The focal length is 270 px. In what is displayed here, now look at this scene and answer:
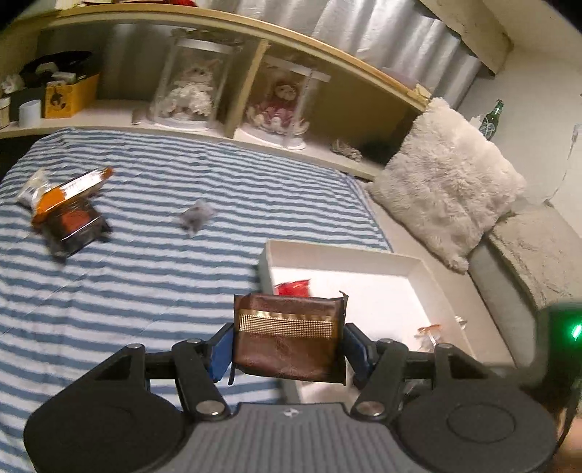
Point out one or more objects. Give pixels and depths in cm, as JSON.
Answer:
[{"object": "brown foil snack packet", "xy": [287, 338], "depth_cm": 12.8}, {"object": "blue-striped bed", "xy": [146, 284], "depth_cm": 28.7}]

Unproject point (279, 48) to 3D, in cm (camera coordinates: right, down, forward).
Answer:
(-2.3, -50.3, 48.0)

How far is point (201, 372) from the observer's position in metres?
0.080

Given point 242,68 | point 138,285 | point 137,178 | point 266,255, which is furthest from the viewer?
point 242,68

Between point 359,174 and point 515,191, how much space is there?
476 mm

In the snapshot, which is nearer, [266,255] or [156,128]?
[266,255]

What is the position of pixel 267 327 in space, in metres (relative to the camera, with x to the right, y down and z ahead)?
(-0.011, 0.029, 0.129)

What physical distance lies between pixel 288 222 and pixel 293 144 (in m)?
0.307

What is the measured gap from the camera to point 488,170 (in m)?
0.533

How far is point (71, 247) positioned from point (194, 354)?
0.276 m

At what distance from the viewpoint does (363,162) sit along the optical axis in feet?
2.724

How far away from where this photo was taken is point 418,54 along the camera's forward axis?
2.359 feet

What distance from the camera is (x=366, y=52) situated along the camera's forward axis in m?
0.701

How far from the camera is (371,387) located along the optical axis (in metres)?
0.070

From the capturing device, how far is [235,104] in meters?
0.525

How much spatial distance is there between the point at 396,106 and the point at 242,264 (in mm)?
893

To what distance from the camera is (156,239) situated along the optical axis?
0.333 m

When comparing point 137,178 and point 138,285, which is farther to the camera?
point 137,178
